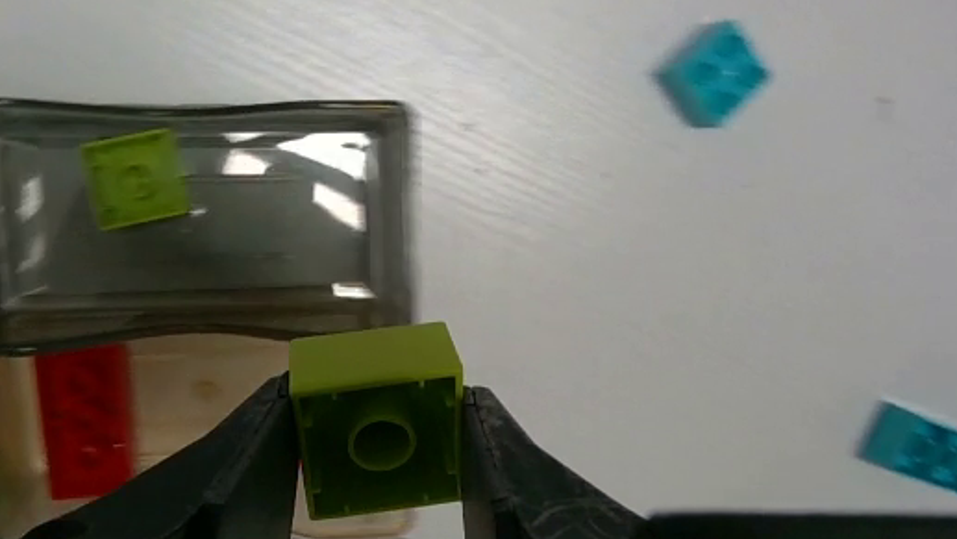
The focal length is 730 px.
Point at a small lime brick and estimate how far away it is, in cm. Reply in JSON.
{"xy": [374, 393], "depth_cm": 13.5}
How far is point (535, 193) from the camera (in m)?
0.32
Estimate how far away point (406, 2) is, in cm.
29.1
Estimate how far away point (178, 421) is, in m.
0.32
